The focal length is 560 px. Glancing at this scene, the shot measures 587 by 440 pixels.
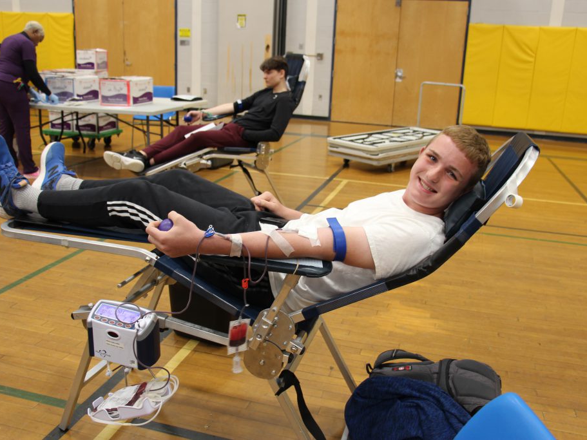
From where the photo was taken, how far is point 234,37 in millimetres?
9672

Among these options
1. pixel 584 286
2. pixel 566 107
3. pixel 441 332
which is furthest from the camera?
pixel 566 107

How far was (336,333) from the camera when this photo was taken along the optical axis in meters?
2.54

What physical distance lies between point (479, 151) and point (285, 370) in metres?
0.88

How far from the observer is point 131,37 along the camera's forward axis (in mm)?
10485

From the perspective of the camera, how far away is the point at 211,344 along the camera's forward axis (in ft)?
7.91

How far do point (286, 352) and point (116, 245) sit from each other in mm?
611

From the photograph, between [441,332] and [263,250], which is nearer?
[263,250]

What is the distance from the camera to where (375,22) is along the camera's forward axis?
30.9 ft

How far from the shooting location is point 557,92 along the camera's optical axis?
29.1 ft

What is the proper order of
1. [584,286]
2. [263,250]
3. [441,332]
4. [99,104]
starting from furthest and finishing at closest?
[99,104], [584,286], [441,332], [263,250]

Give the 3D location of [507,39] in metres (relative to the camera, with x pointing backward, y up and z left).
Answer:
(-8.85, 2.85, -3.38)

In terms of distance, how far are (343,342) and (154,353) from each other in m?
1.08

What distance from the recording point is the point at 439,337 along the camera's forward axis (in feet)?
8.33

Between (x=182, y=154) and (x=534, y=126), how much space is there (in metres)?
6.73

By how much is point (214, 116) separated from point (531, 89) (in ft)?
19.8

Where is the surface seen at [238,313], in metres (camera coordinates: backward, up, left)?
(-1.70, -0.28, 0.17)

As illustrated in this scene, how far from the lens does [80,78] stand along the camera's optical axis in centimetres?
540

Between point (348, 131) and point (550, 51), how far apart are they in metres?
3.37

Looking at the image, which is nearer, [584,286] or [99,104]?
[584,286]

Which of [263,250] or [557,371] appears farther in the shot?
[557,371]

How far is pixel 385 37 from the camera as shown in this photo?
9457 millimetres

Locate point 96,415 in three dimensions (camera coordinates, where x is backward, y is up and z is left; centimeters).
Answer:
(-161, -57, 57)
